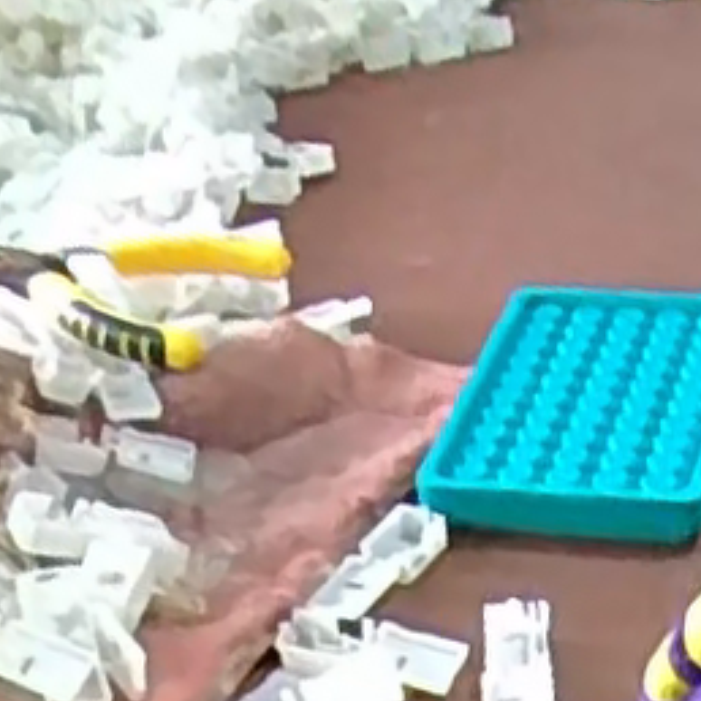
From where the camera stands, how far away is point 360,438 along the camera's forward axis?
1.962 ft

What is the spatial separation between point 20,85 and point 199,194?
202mm

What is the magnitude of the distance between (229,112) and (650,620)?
1.556 ft

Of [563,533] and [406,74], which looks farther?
[406,74]

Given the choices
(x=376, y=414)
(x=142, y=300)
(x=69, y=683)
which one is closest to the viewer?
(x=69, y=683)

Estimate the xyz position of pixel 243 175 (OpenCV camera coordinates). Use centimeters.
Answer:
(-5.3, -8.7, 84.2)

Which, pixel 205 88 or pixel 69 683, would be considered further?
pixel 205 88

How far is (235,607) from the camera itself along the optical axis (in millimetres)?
510

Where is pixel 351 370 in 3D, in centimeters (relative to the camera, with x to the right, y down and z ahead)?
(0.1, 0.8, 63.5)

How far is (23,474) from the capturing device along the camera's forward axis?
22.19 inches

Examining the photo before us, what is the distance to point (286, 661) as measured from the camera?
0.50 meters

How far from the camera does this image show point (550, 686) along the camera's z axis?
1.550 feet

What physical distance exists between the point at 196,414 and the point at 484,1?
47.4cm

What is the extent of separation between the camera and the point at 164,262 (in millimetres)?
705

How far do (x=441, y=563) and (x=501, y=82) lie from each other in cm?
44.3

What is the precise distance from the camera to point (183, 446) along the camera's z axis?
605mm

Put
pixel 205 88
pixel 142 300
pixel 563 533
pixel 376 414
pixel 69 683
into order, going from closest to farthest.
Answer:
pixel 69 683 → pixel 563 533 → pixel 376 414 → pixel 142 300 → pixel 205 88

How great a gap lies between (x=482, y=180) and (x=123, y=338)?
0.24m

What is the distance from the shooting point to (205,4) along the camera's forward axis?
986 millimetres

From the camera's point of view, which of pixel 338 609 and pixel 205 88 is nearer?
pixel 338 609

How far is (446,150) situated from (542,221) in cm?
9.1

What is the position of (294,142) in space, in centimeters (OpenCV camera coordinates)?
(-2.9, -10.8, 87.4)

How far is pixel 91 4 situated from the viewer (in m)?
1.02
